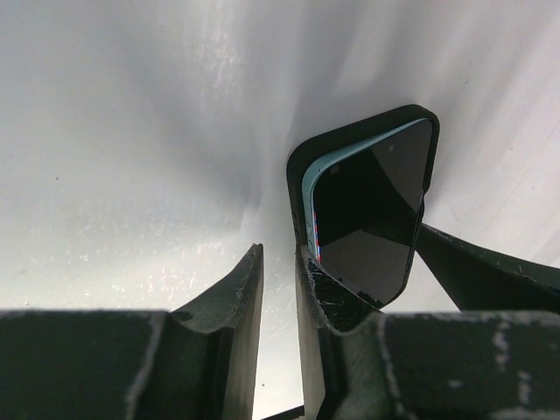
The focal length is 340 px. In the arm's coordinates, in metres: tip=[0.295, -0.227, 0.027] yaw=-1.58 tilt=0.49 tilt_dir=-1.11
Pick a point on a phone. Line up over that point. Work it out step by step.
Phone: at (362, 190)
Spot straight below the gripper: (262, 228)
Error right in the picture ≈ 0.042 m
Error up in the picture ≈ 0.020 m
Picture right, in the arm's axes = (cos(yaw), sin(yaw)) = (cos(-1.58), sin(-1.58)) = (-0.009, -1.000)
Picture up, in the arm's axes = (-sin(yaw), cos(yaw)) = (1.000, -0.009)
Move = error right × picture right + error up × picture up = 0.042 × (-0.009, -1.000) + 0.020 × (1.000, -0.009) = (0.020, -0.042) m
Goal = tip + move = (0.295, -0.227) + (0.020, -0.042) = (0.315, -0.269) m
Length of the move = √(0.020² + (-0.042)²) = 0.047 m
Lined up before the move (within 0.02 m)? 0.047 ≥ 0.02, so no
